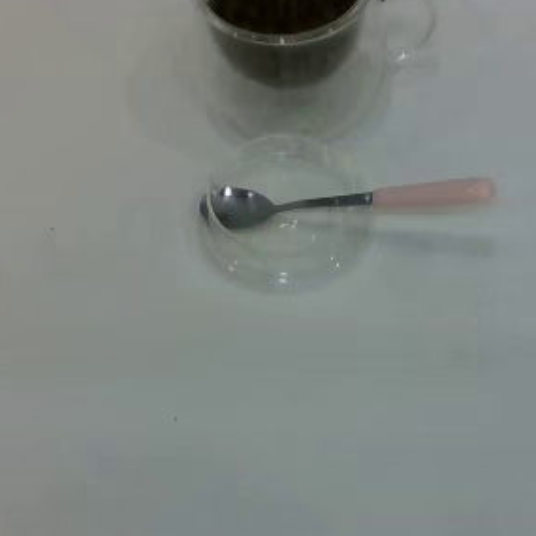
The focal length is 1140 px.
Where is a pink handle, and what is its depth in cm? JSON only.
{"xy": [446, 192], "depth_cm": 59.3}
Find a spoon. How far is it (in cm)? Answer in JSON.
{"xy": [241, 209], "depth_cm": 59.3}
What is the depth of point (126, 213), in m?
0.597
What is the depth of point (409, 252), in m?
0.581
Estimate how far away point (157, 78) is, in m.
0.644
